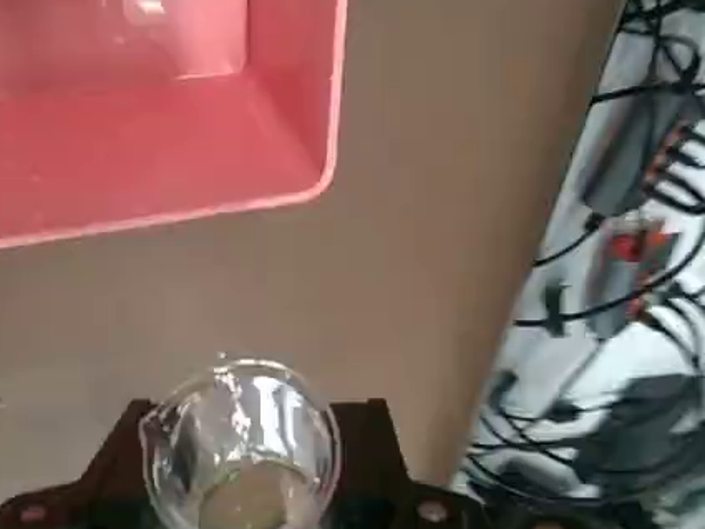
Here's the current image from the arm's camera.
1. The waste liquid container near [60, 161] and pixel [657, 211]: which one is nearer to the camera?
The waste liquid container near [60, 161], I think.
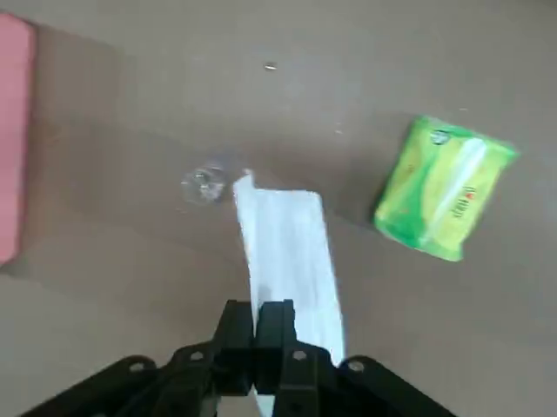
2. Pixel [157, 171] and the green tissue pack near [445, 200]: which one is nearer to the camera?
The green tissue pack near [445, 200], I think.
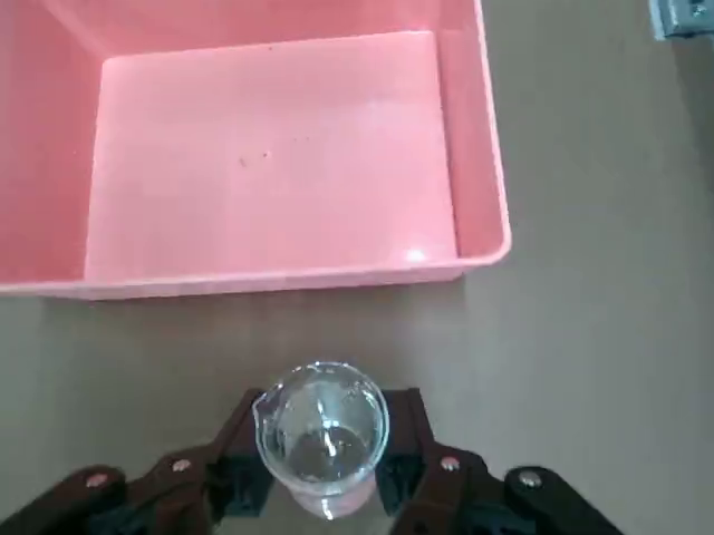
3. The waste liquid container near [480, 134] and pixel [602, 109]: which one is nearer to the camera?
The waste liquid container near [480, 134], I think.
